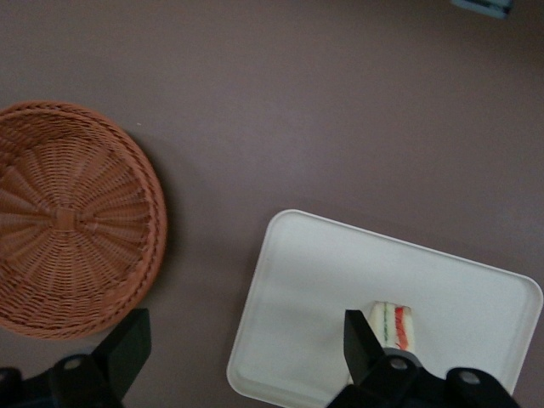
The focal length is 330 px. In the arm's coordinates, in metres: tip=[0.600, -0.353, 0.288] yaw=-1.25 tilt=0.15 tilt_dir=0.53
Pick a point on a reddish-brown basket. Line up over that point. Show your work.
Reddish-brown basket: pixel (68, 221)
Going straight down, the gripper lands at: (270, 242)
Gap right in the image ≈ -0.271 m
Gap up in the image ≈ 0.031 m
Image right, in the arm's axes = (cos(yaw), sin(yaw)) = (cos(-1.25), sin(-1.25)) = (0.315, -0.949)
Image up, in the arm's axes = (-sin(yaw), cos(yaw)) = (0.949, 0.315)
Move = gap right × image right + gap up × image up = -0.271 × (0.315, -0.949) + 0.031 × (0.949, 0.315) = (-0.056, 0.267) m
Goal = tip + move = (0.600, -0.353) + (-0.056, 0.267) = (0.544, -0.086) m
Length of the move = √((-0.056)² + 0.267²) = 0.273 m
Lined up before the move (within 0.02 m)? 0.273 ≥ 0.02, so no
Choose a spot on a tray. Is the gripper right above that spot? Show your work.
Tray: pixel (314, 281)
Going straight down, the gripper lands at: (270, 242)
Gap right in the image ≈ 0.059 m
Gap up in the image ≈ -0.054 m
Image right, in the arm's axes = (cos(yaw), sin(yaw)) = (cos(-1.25), sin(-1.25)) = (0.315, -0.949)
Image up, in the arm's axes = (-sin(yaw), cos(yaw)) = (0.949, 0.315)
Move = gap right × image right + gap up × image up = 0.059 × (0.315, -0.949) + (-0.054) × (0.949, 0.315) = (-0.033, -0.073) m
Goal = tip + move = (0.600, -0.353) + (-0.033, -0.073) = (0.567, -0.426) m
Length of the move = √((-0.033)² + (-0.073)²) = 0.080 m
Lined up (within 0.02 m)? 0.080 ≥ 0.02, so no
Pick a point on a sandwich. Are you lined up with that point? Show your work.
Sandwich: pixel (396, 324)
Going straight down, the gripper lands at: (270, 242)
Gap right in the image ≈ 0.163 m
Gap up in the image ≈ -0.106 m
Image right, in the arm's axes = (cos(yaw), sin(yaw)) = (cos(-1.25), sin(-1.25)) = (0.315, -0.949)
Image up, in the arm's axes = (-sin(yaw), cos(yaw)) = (0.949, 0.315)
Move = gap right × image right + gap up × image up = 0.163 × (0.315, -0.949) + (-0.106) × (0.949, 0.315) = (-0.049, -0.188) m
Goal = tip + move = (0.600, -0.353) + (-0.049, -0.188) = (0.551, -0.541) m
Length of the move = √((-0.049)² + (-0.188)²) = 0.194 m
Lined up (within 0.02 m)? 0.194 ≥ 0.02, so no
